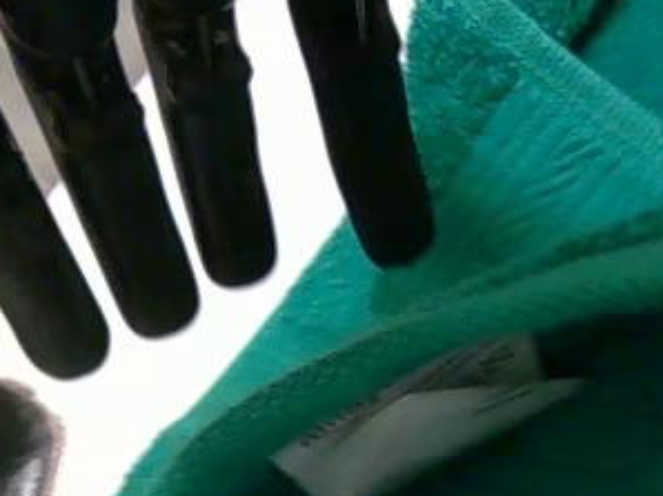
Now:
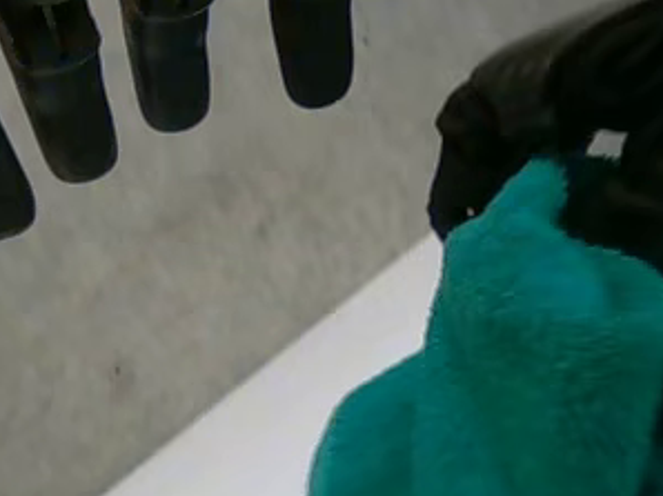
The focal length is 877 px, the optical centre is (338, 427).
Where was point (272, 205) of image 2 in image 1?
out of view
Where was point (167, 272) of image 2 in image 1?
out of view
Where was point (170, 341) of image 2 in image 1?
out of view
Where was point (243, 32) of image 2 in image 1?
out of view
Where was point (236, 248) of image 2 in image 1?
out of view
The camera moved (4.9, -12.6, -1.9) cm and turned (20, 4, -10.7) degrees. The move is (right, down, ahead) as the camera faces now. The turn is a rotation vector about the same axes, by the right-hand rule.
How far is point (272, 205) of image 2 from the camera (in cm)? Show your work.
In image 1: out of view, so can't triangulate
Depth ≈ 84.0 cm
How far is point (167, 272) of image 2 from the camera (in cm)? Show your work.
In image 1: out of view, so can't triangulate
Depth ≈ 77.0 cm
